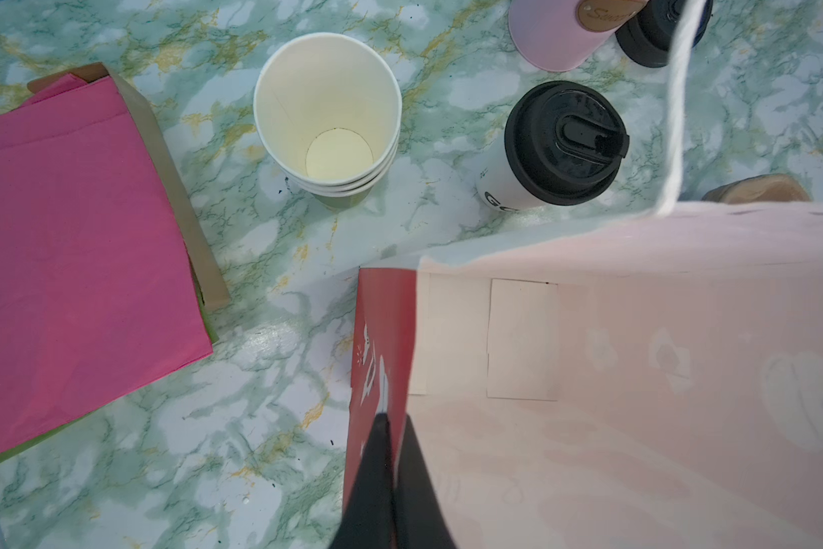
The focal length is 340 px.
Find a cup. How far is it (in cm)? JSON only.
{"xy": [326, 90], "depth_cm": 24.6}
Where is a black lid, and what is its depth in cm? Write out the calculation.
Position in the image: (567, 140)
Edge pixels: (512, 110), (615, 175)
Size in the image = sqrt((615 - 512)^2 + (175 - 110)^2) = 122 px
Real size ≈ 8.3 cm
Depth = focal length * real size / size in the image = 340 * 8.3 / 122 = 23.1 cm
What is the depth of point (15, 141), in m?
0.265
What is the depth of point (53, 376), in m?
0.242
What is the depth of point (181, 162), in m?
0.327
